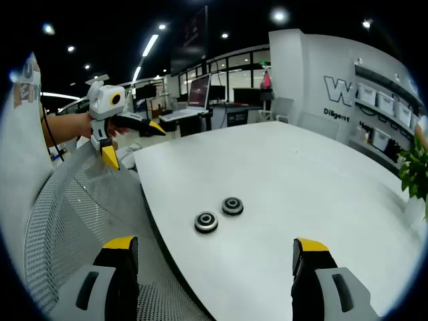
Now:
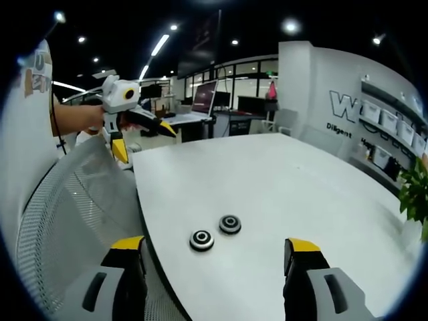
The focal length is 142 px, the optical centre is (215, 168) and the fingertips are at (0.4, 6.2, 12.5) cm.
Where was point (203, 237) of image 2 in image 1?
[207, 219]
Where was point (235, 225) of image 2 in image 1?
[237, 206]
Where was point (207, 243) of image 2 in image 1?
[211, 225]
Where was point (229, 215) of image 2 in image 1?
[230, 197]
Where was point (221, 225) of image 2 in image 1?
[224, 207]
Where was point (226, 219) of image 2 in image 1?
[228, 201]
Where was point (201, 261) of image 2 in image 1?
[206, 243]
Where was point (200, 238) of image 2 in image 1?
[205, 220]
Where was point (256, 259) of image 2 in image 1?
[260, 239]
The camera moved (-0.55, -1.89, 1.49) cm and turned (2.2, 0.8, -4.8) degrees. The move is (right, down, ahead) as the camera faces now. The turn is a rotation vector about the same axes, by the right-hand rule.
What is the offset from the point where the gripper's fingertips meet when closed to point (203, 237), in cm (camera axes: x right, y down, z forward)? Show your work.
Same point in image 1: (207, 219)
Lens distortion: too large to triangulate
Estimated depth ≈ 22.3 cm
Right of the camera ≈ -2.1 cm
Down from the camera ≈ 11.9 cm
Offset = (right, down, depth) - fingertips = (-2.1, 11.9, 22.3) - (0.4, 6.2, 12.5) = (-2.5, 5.7, 9.8) cm
Between the fingers? no
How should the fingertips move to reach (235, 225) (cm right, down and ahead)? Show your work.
Same point in image 1: (237, 206)
Lens distortion: too large to triangulate
Estimated depth ≈ 25.0 cm
Right of the camera ≈ 3.6 cm
Down from the camera ≈ 10.7 cm
Offset = (right, down, depth) - fingertips = (3.6, 10.7, 25.0) - (0.4, 6.2, 12.5) = (3.2, 4.5, 12.5) cm
Between the fingers? no
